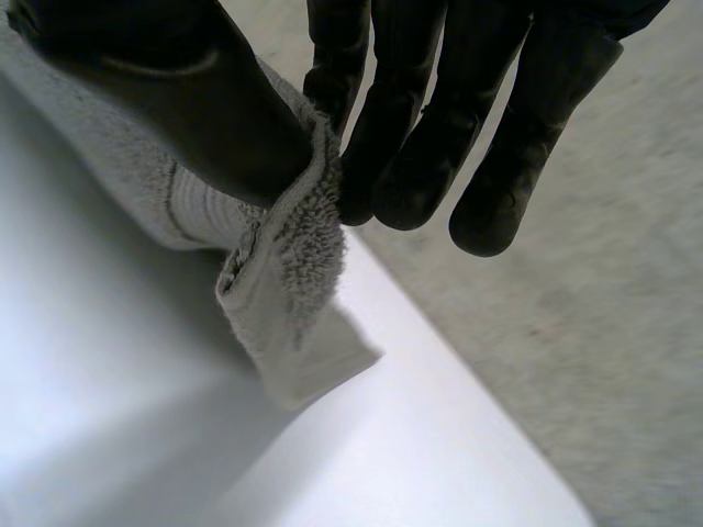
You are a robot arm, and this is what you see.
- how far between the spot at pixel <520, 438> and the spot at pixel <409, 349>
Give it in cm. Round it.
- ~21 cm.
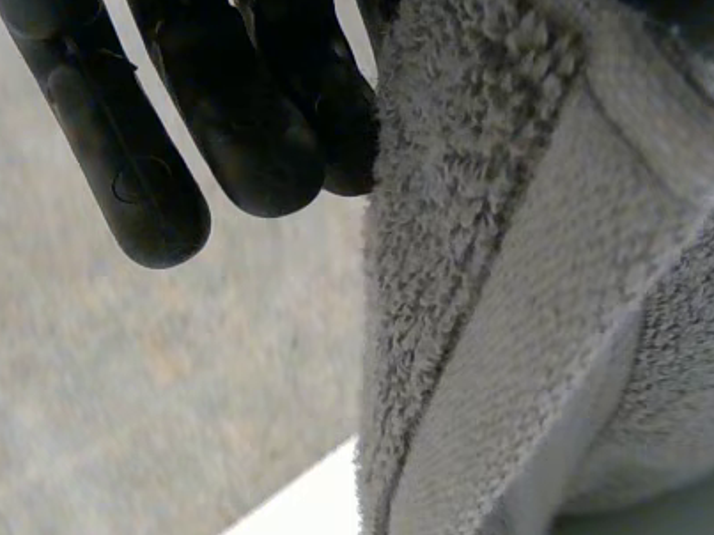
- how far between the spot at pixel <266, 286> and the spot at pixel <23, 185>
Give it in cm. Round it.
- ~21 cm.
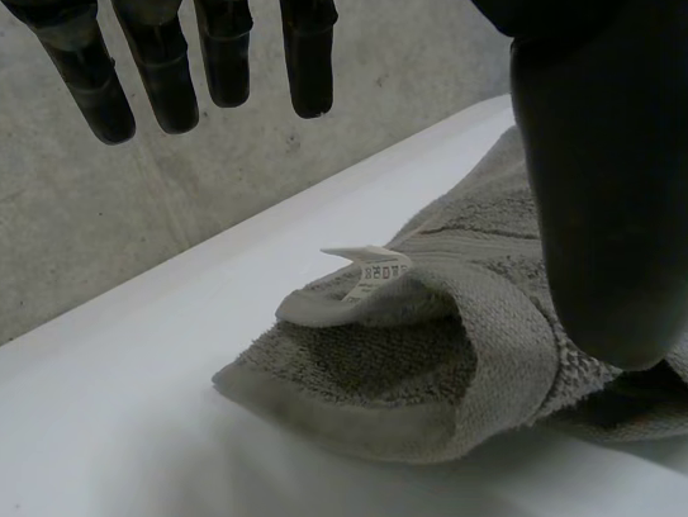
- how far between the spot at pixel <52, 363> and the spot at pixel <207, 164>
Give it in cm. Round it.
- ~33 cm.
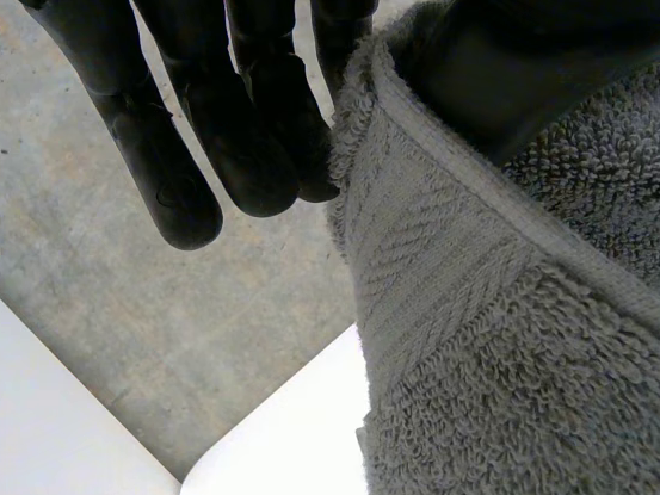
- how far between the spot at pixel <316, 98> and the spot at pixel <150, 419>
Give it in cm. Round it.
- ~50 cm.
